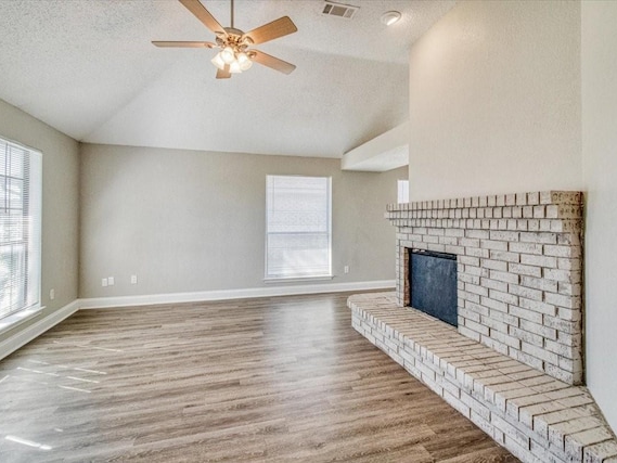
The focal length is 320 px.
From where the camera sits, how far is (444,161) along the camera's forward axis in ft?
9.68

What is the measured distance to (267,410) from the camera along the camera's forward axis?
7.36ft

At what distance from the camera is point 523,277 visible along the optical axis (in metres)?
2.09

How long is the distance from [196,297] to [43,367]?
8.08 ft

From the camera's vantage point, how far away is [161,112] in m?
4.41

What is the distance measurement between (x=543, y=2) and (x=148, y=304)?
226 inches

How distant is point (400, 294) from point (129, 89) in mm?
3930

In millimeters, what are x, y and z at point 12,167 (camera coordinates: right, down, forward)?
(-3059, -662, 3421)

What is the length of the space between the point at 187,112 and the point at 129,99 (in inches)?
26.7

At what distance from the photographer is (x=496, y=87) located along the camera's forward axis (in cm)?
237

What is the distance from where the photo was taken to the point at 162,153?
527 cm

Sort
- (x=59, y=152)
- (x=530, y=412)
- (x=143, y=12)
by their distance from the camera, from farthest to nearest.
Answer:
1. (x=59, y=152)
2. (x=143, y=12)
3. (x=530, y=412)

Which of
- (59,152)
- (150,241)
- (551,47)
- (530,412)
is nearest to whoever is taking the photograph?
(530,412)

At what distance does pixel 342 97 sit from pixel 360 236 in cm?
264

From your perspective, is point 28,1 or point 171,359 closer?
point 28,1

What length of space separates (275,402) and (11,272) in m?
3.18

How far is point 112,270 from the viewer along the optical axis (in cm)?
508

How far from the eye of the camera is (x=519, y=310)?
2.11m

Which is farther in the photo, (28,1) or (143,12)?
(143,12)

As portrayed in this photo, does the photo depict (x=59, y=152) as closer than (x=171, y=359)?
No

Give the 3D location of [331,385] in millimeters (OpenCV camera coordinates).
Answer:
(184, 1227, 2568)

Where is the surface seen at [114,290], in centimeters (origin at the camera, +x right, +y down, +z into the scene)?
(-301, 91, 509)

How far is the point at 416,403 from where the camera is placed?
229 centimetres
